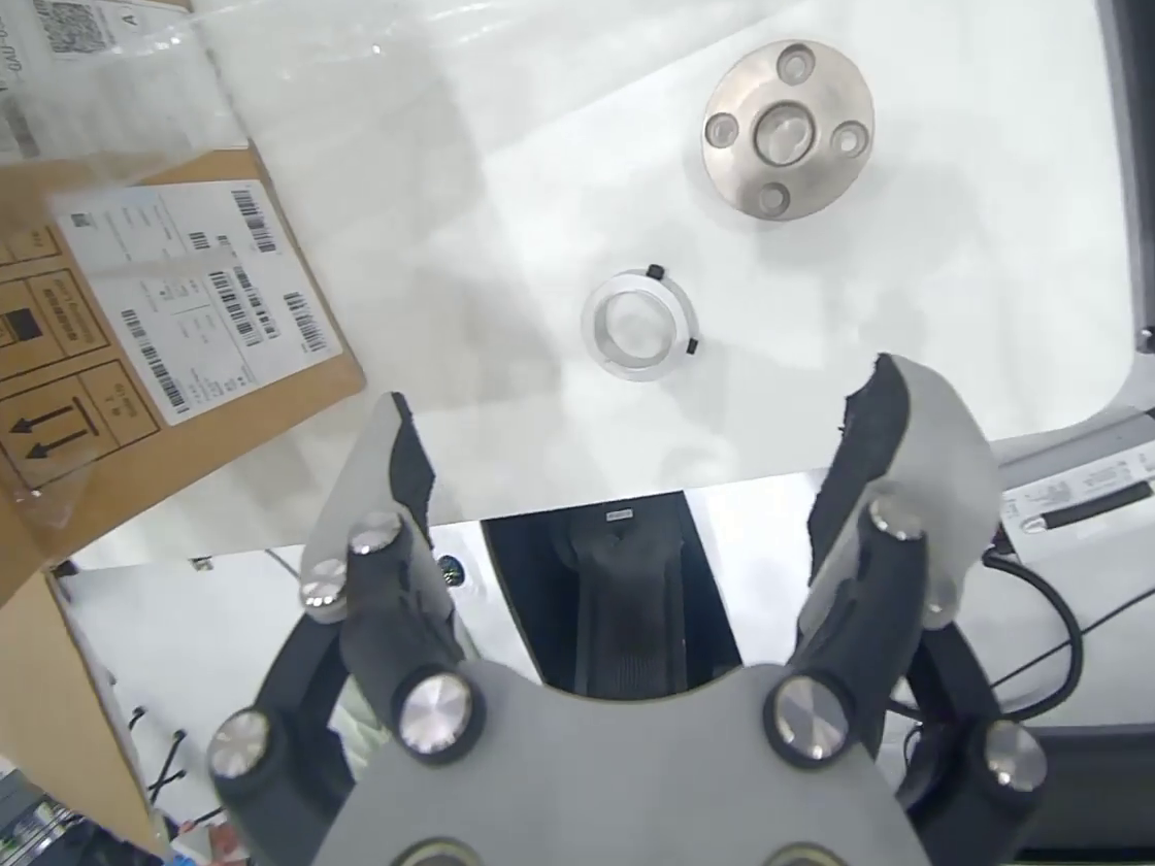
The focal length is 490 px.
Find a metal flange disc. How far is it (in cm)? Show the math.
Location: (789, 130)
Endpoints: (722, 195), (853, 64)
Apparent size = sqrt((853 - 722)^2 + (195 - 64)^2) = 185 px
Actual size ≈ 5.7 cm
Depth = focal length * actual size / apparent size = 490 * 5.7 / 185 = 15.1 cm
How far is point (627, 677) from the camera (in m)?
0.610
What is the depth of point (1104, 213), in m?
0.159
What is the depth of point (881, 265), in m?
0.189
